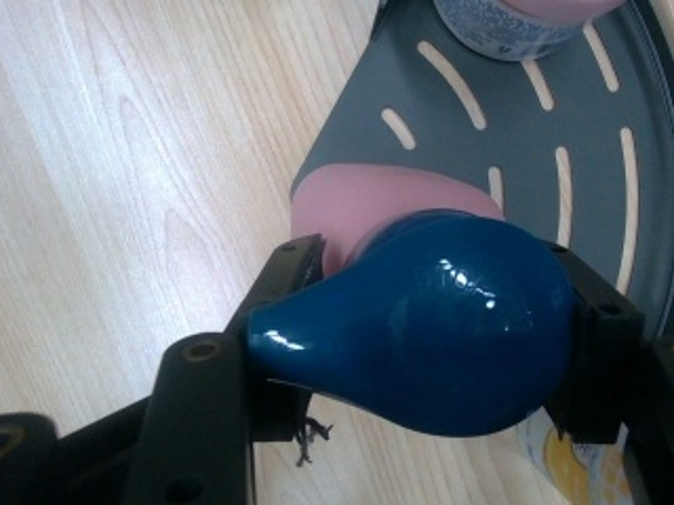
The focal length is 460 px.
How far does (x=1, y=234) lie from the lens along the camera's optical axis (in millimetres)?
234

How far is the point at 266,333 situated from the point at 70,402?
0.211 m

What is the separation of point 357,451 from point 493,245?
198mm

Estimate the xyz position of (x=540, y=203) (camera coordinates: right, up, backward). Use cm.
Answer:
(11.2, 2.7, -24.3)

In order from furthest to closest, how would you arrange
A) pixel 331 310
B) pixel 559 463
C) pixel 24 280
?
pixel 24 280 > pixel 559 463 > pixel 331 310

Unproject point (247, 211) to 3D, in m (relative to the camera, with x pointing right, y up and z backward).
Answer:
(-0.045, 0.021, -0.238)

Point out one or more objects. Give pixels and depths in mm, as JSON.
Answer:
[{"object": "glossy blue pear-shaped bulb", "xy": [422, 339], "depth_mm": 75}, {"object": "slotted dark metal fan-shaped tray", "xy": [603, 127], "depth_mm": 243}]

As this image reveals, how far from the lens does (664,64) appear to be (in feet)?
0.779

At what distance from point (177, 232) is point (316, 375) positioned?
0.594ft

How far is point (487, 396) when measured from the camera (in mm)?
76

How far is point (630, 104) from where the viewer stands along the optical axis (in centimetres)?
24.3

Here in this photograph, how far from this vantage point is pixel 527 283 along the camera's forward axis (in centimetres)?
7.6

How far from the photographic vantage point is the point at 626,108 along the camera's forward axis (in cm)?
24.3

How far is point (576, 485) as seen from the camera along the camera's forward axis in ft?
0.603

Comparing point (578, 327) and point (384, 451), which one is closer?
point (578, 327)

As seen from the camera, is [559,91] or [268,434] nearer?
[268,434]

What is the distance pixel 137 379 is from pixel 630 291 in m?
0.270

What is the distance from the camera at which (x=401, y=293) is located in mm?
76
